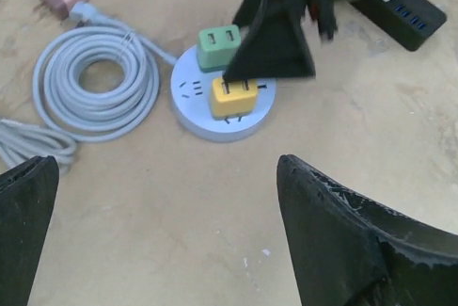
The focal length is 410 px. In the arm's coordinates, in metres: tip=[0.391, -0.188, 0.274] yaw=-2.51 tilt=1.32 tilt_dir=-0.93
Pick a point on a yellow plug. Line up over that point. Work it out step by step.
Yellow plug: at (234, 96)
Going straight down, the gripper lands at: (180, 254)
Offset right in the picture ≈ 0.048 m
Offset up in the picture ≈ 0.123 m
Picture right, in the arm's axes = (cos(yaw), sin(yaw)) = (cos(-2.51), sin(-2.51)) = (-0.807, -0.590)
Picture up, in the arm's axes = (-sin(yaw), cos(yaw)) = (0.590, -0.807)
Move = offset right · picture right + offset up · picture up = 0.048 · (-0.807, -0.590) + 0.123 · (0.590, -0.807) = (0.034, -0.128) m
New position = tip + move = (0.391, -0.188) + (0.034, -0.128) = (0.425, -0.316) m
Length of the move = √(0.034² + (-0.128)²) = 0.132 m
Lined up before moving (within 0.02 m)? 0.132 ≥ 0.02, so no
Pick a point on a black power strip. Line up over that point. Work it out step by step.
Black power strip: at (405, 16)
Going straight down, the gripper lands at: (180, 254)
Offset right in the picture ≈ 0.257 m
Offset up in the picture ≈ 0.253 m
Picture right, in the arm's axes = (cos(yaw), sin(yaw)) = (cos(-2.51), sin(-2.51)) = (-0.807, -0.590)
Picture up, in the arm's axes = (-sin(yaw), cos(yaw)) = (0.590, -0.807)
Move = offset right · picture right + offset up · picture up = 0.257 · (-0.807, -0.590) + 0.253 · (0.590, -0.807) = (-0.058, -0.356) m
New position = tip + move = (0.391, -0.188) + (-0.058, -0.356) = (0.333, -0.544) m
Length of the move = √((-0.058)² + (-0.356)²) = 0.361 m
Lined up before moving (within 0.02 m)? 0.361 ≥ 0.02, so no
